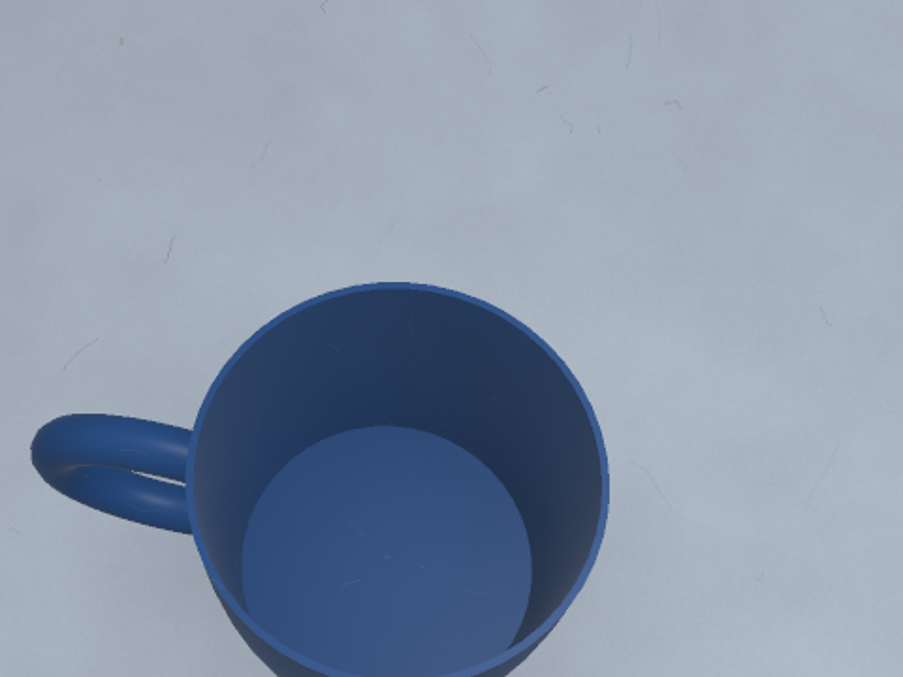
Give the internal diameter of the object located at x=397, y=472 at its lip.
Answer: 2.8 inches
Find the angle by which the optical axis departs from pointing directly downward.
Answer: 24 deg
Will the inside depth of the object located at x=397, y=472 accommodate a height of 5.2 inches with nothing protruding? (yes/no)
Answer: no
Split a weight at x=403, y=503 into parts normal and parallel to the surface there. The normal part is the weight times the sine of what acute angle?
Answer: 90 deg
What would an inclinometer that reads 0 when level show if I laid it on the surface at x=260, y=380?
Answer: 89 deg
